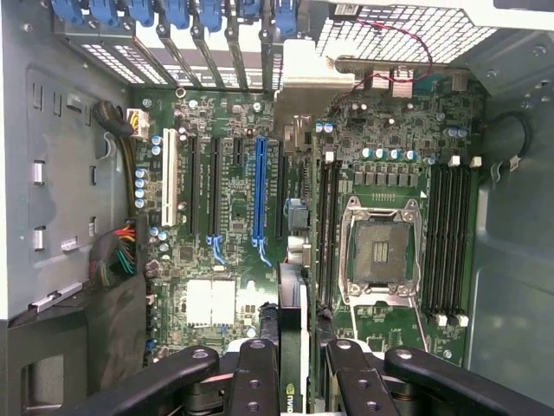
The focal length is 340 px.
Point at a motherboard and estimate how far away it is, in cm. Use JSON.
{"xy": [383, 166], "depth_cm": 31.7}
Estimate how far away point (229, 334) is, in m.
0.325
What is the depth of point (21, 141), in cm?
18.0
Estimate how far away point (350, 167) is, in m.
0.316
